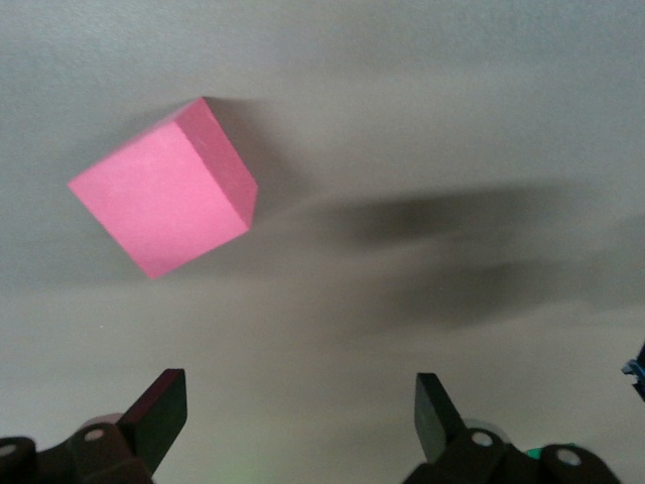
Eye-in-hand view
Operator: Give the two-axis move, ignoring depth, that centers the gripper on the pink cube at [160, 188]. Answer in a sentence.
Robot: The planar move that aligns the end effector with the pink cube at [160, 188] is 6.3 cm left and 8.7 cm up.
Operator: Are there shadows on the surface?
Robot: Yes, there are dark shadows on the grey surface.
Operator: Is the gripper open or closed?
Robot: The gripper is open.
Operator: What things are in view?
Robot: A pink cube, two black gripper fingers, and part of a dark blue object.
